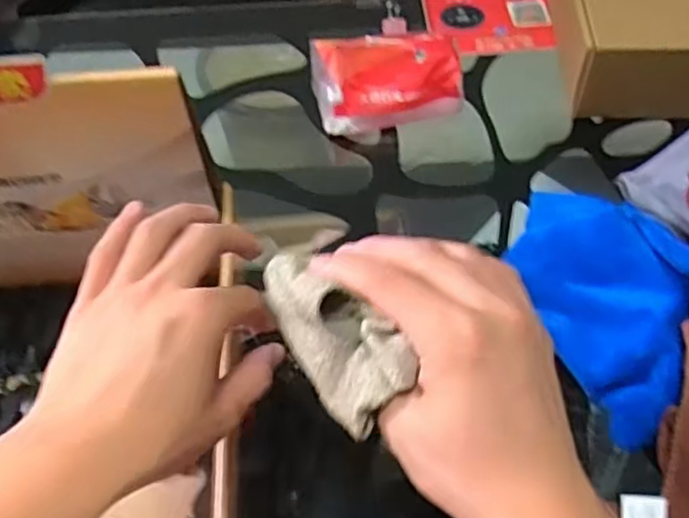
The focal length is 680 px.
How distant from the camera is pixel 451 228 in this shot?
2.835 ft

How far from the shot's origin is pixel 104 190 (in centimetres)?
45.1

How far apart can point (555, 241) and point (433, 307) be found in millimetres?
295

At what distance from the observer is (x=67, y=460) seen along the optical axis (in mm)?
265

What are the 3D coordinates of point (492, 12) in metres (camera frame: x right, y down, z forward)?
(0.183, -0.304, 0.840)

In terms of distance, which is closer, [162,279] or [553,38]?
[162,279]

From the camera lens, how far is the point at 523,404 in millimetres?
260

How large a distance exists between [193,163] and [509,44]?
19.66 inches

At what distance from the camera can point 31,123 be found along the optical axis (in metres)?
0.405

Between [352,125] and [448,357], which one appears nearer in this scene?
[448,357]

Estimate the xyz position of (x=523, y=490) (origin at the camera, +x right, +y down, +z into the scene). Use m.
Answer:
(0.068, 0.088, 0.259)

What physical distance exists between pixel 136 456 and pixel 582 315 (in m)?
0.334

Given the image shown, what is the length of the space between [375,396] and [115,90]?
0.235 m

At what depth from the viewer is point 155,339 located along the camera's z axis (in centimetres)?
29.5

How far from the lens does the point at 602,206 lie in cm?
52.4

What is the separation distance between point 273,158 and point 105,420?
3.304 ft

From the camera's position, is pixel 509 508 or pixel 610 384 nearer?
pixel 509 508

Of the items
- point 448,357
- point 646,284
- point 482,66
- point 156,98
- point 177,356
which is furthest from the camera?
point 482,66

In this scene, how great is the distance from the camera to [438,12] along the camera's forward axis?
0.842m

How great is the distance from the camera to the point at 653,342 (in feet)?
1.500

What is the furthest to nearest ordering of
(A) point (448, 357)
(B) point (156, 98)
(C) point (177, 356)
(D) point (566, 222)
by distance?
(D) point (566, 222), (B) point (156, 98), (C) point (177, 356), (A) point (448, 357)

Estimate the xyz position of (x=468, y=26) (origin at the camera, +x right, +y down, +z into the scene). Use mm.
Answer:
(150, -282, 826)

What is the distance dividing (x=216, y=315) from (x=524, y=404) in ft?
0.463
